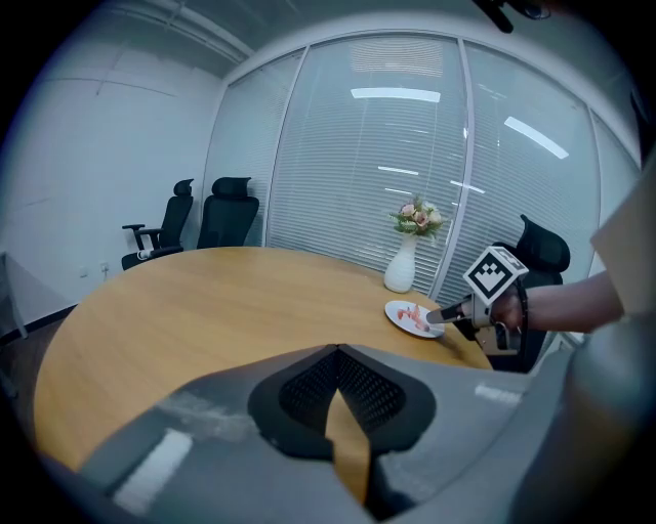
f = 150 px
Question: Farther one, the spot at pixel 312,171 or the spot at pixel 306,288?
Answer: the spot at pixel 312,171

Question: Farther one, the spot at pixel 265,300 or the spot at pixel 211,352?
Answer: the spot at pixel 265,300

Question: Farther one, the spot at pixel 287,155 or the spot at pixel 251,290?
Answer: the spot at pixel 287,155

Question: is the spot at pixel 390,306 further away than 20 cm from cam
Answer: yes

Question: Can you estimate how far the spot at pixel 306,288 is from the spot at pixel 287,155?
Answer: around 90.1 cm

